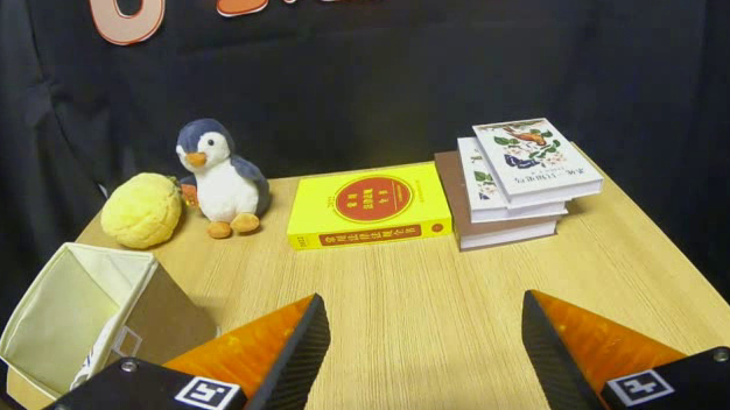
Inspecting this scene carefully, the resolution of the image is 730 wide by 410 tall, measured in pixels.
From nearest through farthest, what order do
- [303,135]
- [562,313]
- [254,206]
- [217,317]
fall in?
[562,313] < [217,317] < [254,206] < [303,135]

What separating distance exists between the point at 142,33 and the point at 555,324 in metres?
1.013

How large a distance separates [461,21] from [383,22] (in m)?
0.161

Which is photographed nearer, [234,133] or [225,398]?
[225,398]

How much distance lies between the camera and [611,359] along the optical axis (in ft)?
0.285

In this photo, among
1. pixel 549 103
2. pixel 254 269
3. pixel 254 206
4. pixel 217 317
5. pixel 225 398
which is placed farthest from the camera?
pixel 549 103

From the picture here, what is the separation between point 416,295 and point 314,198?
11.08 inches

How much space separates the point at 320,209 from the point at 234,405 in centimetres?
57.8

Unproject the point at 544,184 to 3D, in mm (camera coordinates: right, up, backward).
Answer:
(256, 28, -509)

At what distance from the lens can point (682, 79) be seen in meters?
0.659

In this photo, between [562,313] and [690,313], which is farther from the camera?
[690,313]

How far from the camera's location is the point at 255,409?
0.267 feet

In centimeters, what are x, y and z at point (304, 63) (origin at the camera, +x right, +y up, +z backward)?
(-13.8, 34.2, -76.6)

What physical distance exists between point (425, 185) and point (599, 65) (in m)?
0.521

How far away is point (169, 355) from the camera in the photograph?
1.212ft

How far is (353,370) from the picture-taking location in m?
0.422

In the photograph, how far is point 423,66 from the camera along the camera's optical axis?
2.450 ft

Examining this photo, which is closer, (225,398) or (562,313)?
(225,398)

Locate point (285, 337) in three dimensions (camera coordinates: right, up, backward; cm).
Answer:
(-2.8, -5.2, -12.3)

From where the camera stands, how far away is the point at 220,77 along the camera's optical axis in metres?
0.804

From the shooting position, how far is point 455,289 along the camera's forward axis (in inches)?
19.90

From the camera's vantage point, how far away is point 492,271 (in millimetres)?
518

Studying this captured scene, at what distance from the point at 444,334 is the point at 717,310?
0.375 m
